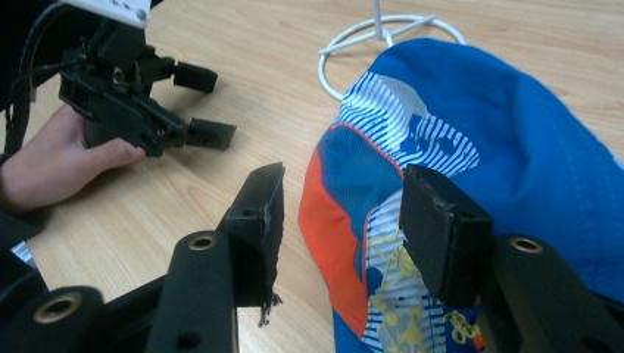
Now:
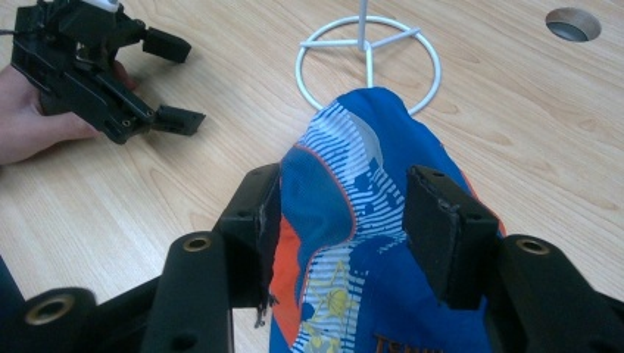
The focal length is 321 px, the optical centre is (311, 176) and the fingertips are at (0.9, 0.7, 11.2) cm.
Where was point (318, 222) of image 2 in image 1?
[367, 191]
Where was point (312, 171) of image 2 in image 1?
[352, 145]
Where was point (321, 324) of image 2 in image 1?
[393, 291]
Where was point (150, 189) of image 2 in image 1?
[189, 205]
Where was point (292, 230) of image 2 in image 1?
[340, 208]
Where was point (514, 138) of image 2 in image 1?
[570, 88]
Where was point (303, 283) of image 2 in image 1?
[363, 246]
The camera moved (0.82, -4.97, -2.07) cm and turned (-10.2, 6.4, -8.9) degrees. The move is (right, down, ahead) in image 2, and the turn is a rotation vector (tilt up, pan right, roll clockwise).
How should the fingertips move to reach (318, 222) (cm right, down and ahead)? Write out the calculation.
Same point in image 1: (367, 191)
Lens distortion: small
Corrected for the turn = (367, 191) rotated by (10.2, -6.4, 8.9) degrees = (332, 140)
Parallax in y = 140 - 222 = -82 px
Pixels from centre = 140 - 176 = -36 px
Depth = (focal length * move down - pixels from centre * move ahead) / parallax = (321 * (-4.97) - (-36) * (-2.07)) / (-82) = (-1595.37 - 74.52) / (-82) = -1669.89 / (-82) = 20.4 cm
Right of the camera = (x - centre x) * depth / focal length = (318 - 311) * 20.4 / 321 = 0.4 cm
Down from the camera = (y - centre y) * depth / focal length = (222 - 176) * 20.4 / 321 = 2.9 cm
From the fingertips = (right, down, depth) - fingertips = (0.4, 2.9, 20.4) - (0.9, 0.7, 11.2) = (-0.5, 2.2, 9.2) cm
Between the fingers? no
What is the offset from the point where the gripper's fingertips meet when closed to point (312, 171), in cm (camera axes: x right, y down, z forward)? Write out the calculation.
Same point in image 1: (352, 145)
Lens distortion: small
Corrected for the turn = (352, 145) rotated by (10.2, -6.4, 8.9) degrees = (326, 91)
Parallax in y = 91 - 171 = -80 px
Pixels from centre = 91 - 176 = -85 px
Depth = (focal length * move down - pixels from centre * move ahead) / parallax = (321 * (-4.97) - (-85) * (-2.07)) / (-80) = (-1595.37 - 175.95) / (-80) = -1771.32 / (-80) = 22.1 cm
Right of the camera = (x - centre x) * depth / focal length = (312 - 311) * 22.1 / 321 = 0.1 cm
Down from the camera = (y - centre y) * depth / focal length = (171 - 176) * 22.1 / 321 = -0.3 cm
From the fingertips = (right, down, depth) - fingertips = (0.1, -0.3, 22.1) - (0.9, 0.7, 11.2) = (-0.8, -1.0, 10.9) cm
Between the fingers? no
